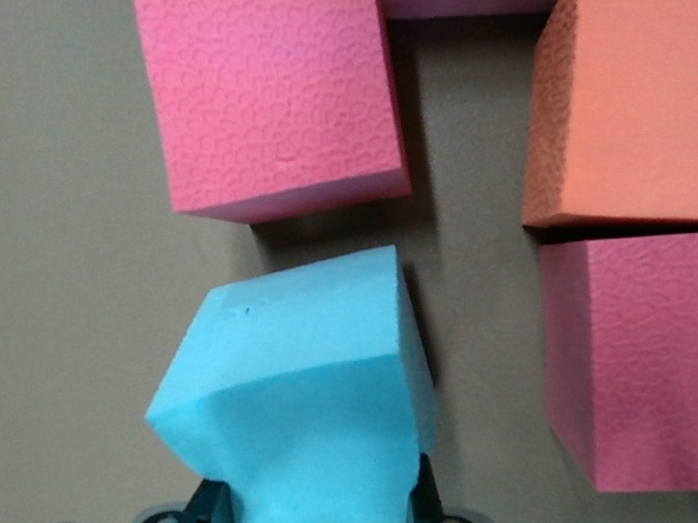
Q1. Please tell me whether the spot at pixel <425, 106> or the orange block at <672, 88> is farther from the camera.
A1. the spot at pixel <425, 106>

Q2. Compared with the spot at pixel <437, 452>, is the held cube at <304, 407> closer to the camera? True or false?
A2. true

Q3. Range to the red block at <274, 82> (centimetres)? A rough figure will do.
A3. 13 cm

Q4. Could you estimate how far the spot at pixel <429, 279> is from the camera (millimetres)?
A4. 188 mm

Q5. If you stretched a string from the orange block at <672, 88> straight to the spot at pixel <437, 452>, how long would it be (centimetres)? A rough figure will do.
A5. 13 cm

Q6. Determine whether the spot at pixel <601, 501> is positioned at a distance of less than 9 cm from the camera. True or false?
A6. false

